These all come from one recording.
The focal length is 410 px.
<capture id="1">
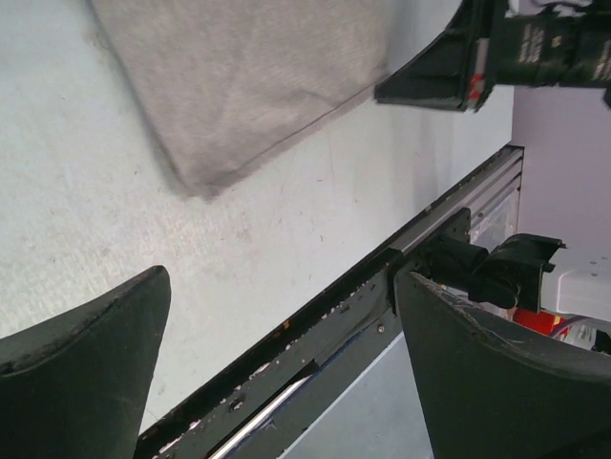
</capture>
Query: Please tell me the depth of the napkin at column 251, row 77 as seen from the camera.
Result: 0.306 m
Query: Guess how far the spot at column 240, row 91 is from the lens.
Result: 0.302 m
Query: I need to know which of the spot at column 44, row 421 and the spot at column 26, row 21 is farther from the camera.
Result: the spot at column 26, row 21
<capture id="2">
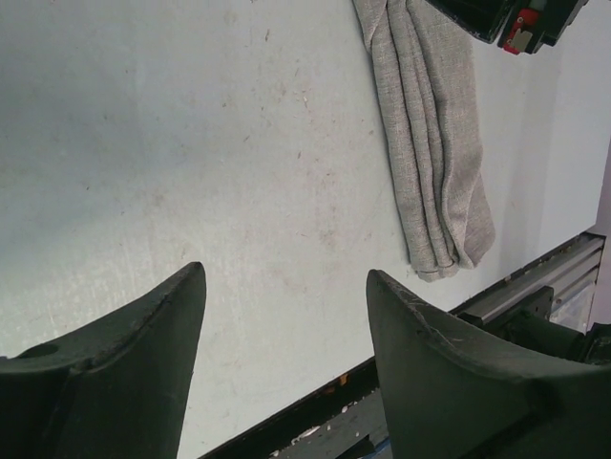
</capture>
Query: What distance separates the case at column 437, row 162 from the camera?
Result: 0.284 m
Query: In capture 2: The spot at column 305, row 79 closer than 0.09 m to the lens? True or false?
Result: false
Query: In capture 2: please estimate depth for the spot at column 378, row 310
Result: 0.130 m
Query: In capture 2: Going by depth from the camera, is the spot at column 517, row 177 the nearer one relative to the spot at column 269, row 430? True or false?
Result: false
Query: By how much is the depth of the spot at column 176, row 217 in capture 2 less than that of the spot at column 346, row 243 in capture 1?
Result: 0.249 m
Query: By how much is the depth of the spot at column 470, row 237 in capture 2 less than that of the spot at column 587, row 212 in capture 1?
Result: 0.383 m
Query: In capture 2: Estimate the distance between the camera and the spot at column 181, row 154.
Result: 0.186 m
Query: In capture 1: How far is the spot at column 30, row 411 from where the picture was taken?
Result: 0.067 m
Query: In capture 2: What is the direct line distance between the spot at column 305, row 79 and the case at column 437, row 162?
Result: 0.115 m
